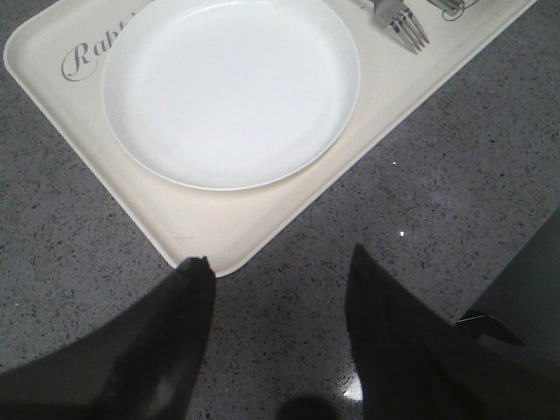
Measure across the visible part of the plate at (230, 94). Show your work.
True size ~ 18.0 cm
Opposite edges: (102, 94), (357, 94)
Size in the image = 357 - 102 = 255 px
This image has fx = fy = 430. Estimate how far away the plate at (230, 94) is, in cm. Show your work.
Distance = focal length * true size / size in the image = 430 * 18.0 / 255 = 30.4 cm
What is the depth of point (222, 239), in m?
0.280
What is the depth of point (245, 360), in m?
0.253
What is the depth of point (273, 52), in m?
0.334
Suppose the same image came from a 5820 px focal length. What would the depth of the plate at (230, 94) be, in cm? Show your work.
Distance = focal length * true size / size in the image = 5820 * 18.0 / 255 = 410.8 cm
